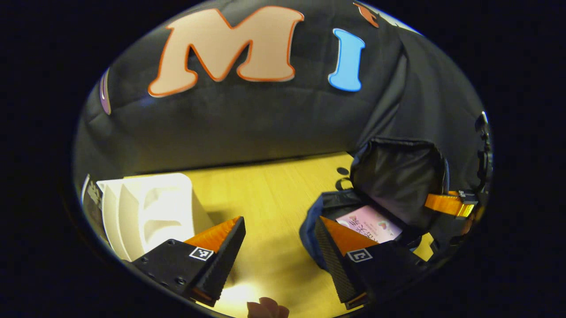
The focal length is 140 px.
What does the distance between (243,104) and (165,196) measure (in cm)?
28.9

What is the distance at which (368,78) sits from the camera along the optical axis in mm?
362

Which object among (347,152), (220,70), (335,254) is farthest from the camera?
(347,152)

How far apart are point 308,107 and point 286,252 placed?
443 mm

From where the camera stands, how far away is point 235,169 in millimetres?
485

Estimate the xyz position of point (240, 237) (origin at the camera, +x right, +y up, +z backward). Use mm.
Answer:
(-43, -86, -118)

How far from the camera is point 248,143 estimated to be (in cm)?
42.0

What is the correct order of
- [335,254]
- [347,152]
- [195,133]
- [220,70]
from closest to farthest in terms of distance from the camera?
[335,254], [220,70], [195,133], [347,152]

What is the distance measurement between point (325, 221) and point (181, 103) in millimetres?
389

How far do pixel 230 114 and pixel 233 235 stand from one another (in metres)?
0.322

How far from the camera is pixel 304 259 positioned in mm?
248

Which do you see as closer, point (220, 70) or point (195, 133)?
point (220, 70)

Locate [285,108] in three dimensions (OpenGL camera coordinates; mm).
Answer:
(7, 169, -368)

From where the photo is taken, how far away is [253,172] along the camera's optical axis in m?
0.483

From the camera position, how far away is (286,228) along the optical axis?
1.048ft

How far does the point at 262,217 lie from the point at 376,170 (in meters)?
0.298

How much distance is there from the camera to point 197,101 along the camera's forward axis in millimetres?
264

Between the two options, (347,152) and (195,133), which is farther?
(347,152)

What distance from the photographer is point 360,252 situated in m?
0.063

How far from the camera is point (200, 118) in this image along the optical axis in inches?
11.94

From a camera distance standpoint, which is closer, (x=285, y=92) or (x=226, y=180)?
(x=285, y=92)

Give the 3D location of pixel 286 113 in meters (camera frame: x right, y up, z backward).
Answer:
(0.010, 0.157, -0.381)

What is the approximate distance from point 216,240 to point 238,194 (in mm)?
318
